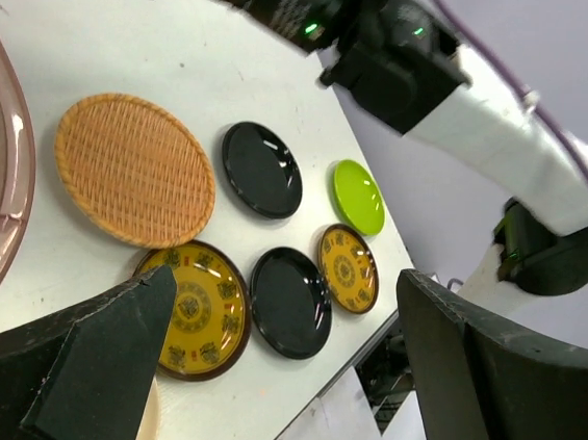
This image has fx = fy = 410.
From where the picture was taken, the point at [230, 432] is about 42.6 cm away.
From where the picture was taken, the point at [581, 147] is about 32.2 cm away.
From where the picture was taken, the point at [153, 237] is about 41.6 cm away.
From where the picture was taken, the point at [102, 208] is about 39.0 cm away.
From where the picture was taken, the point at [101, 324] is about 9.7 cm away.
